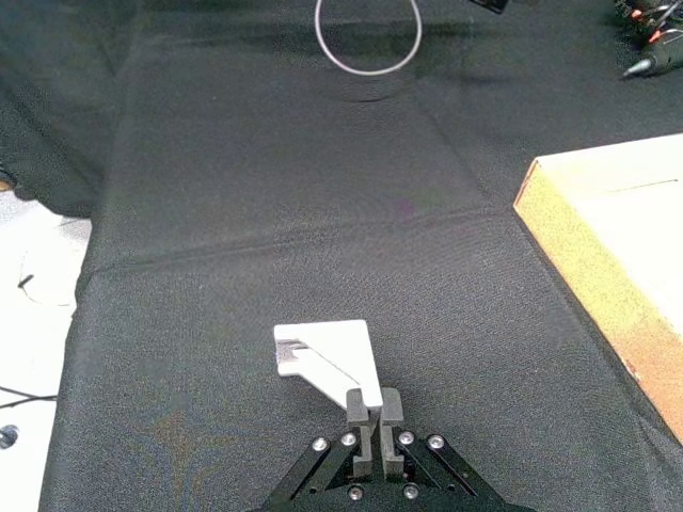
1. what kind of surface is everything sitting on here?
it's a surface covered with a dark, slightly wrinkled cloth.
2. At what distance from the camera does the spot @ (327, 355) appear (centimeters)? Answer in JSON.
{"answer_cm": 15.4}
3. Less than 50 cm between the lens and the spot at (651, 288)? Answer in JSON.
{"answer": true}
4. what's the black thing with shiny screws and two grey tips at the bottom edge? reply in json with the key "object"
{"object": "robot gripper"}
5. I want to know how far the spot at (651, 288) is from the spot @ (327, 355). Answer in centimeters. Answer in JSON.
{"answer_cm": 20.2}
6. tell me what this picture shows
a gripper with grey fingertips is at a white angular piece on a dark cloth, with an open box off to the right and a loop of pale cable at the top.
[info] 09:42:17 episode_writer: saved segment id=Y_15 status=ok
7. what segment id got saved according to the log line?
segment id Y_15
